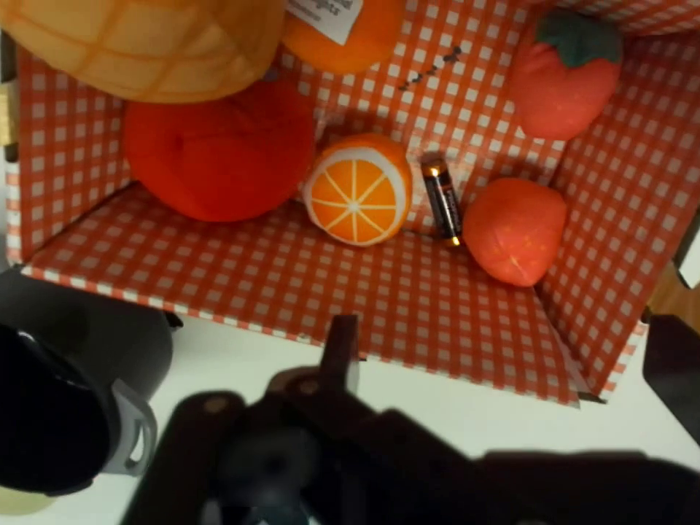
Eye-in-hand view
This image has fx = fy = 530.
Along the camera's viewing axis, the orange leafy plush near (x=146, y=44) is 15.5 centimetres out.
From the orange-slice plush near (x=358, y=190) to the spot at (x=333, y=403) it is 16.5 centimetres.
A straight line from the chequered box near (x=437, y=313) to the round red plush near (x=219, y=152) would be 12.6 centimetres long.
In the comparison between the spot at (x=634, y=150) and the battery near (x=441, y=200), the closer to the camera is the spot at (x=634, y=150).
